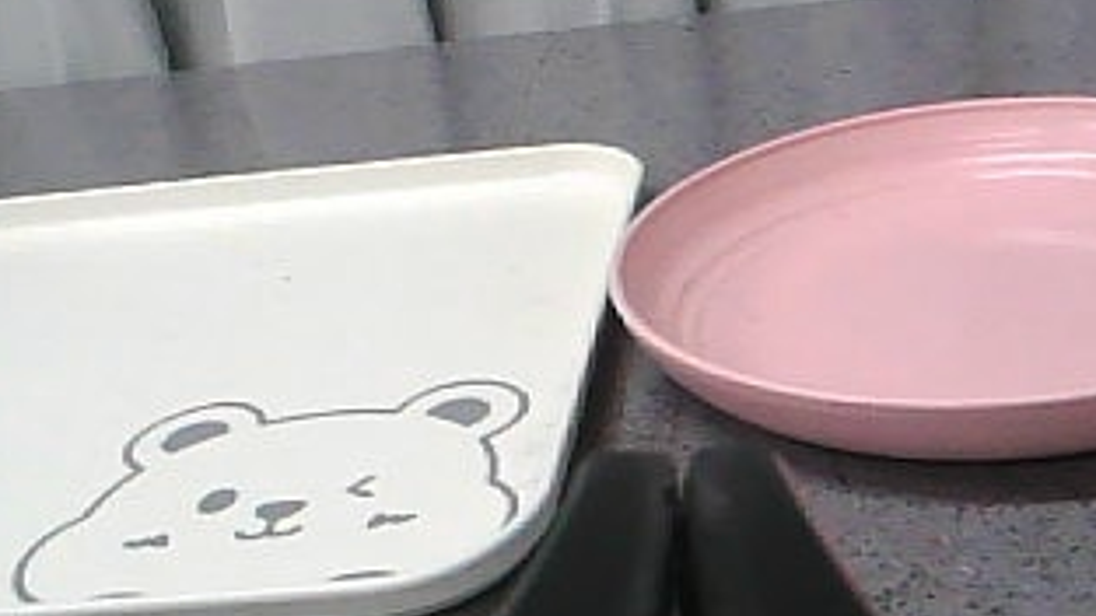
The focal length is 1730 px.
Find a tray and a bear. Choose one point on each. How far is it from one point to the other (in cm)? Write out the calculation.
Tray: at (274, 400), depth ≈ 46.2 cm
Bear: at (236, 498), depth ≈ 41.5 cm
Gap across the image ≈ 1.7 cm
Depth gap = 46.2 - 41.5 = 4.7 cm
Straight-line distance = sqrt(gap across the image^2 + depth gap^2) = sqrt(1.7^2 + 4.7^2) = 5.0 cm
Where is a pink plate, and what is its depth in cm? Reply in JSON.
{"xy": [1059, 271], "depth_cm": 47.1}
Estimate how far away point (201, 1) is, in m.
0.84
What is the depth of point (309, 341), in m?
0.50
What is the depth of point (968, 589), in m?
0.35
